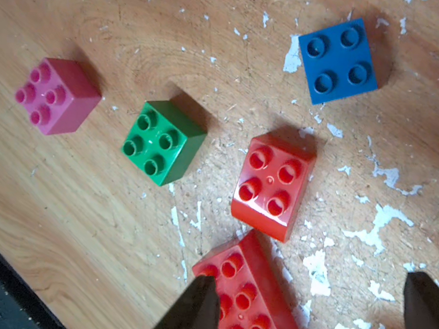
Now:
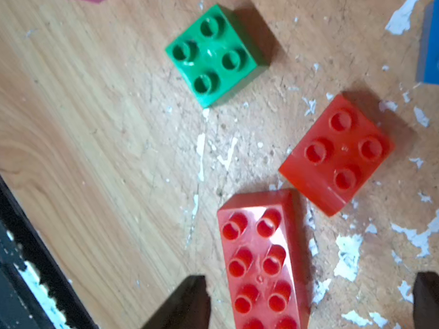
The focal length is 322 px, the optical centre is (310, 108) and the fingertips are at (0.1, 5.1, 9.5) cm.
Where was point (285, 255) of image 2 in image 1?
[255, 288]
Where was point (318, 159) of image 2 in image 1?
[252, 196]
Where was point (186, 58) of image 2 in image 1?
[135, 151]
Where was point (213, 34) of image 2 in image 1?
[148, 126]
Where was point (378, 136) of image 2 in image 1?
[293, 160]
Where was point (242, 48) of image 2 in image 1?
[173, 128]
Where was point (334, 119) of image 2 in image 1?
[253, 159]
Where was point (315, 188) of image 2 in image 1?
[261, 221]
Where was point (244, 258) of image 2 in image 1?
[223, 303]
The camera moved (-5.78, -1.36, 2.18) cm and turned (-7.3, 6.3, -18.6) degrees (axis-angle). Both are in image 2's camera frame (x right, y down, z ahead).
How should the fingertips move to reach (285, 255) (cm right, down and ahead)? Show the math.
Match in image 1: (255, 288)
Lens distortion: small
Corrected for the turn = (255, 288) rotated by (7.3, -6.3, 18.6) degrees = (175, 212)
Parallax in x = 175 - 285 = -110 px
Pixels from centre = 175 - 310 = -135 px
Depth = (focal length × move right - pixels from centre × move ahead) / parallax = (322 × (-5.78) - (-135) × 2.18) / (-110) = (-1861.16 - (-294.3)) / (-110) = -1566.86 / (-110) = 14.2 cm
Right of the camera ≈ -1.1 cm
Down from the camera ≈ 6.1 cm
From the fingertips = (right, down, depth) - fingertips = (-1.1, 6.1, 14.2) - (0.1, 5.1, 9.5) = (-1.2, 1.0, 4.7) cm
Is that point where the fingertips would close? no
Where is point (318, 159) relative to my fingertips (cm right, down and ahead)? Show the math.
Match in image 1: (252, 196)
Lens distortion: small
Corrected for the turn = (252, 196) rotated by (7.3, -6.3, 18.6) degrees = (198, 127)
Parallax in x = 198 - 318 = -120 px
Pixels from centre = 198 - 310 = -112 px
Depth = (focal length × move right - pixels from centre × move ahead) / parallax = (322 × (-5.78) - (-112) × 2.18) / (-120) = (-1861.16 - (-244.16)) / (-120) = -1617 / (-120) = 13.5 cm
Right of the camera = (x - centre x) × depth / focal length = (318 - 310) × 13.5 / 322 = 0.3 cm
Down from the camera = (y - centre y) × depth / focal length = (159 - 108) × 13.5 / 322 = 2.1 cm
From the fingertips = (right, down, depth) - fingertips = (0.3, 2.1, 13.5) - (0.1, 5.1, 9.5) = (0.2, -3.0, 4.0) cm
Is that point where the fingertips would close? no
